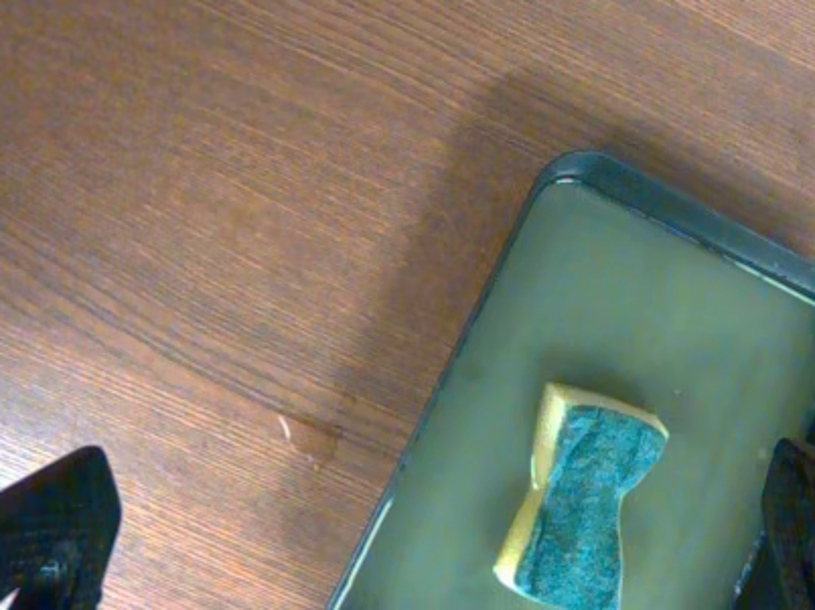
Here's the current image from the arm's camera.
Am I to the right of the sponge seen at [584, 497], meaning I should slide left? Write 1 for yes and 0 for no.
0
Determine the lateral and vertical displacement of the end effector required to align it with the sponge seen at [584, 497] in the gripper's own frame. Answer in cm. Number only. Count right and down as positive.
(6.3, 15.9)
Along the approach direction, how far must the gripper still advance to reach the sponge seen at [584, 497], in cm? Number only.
14.4
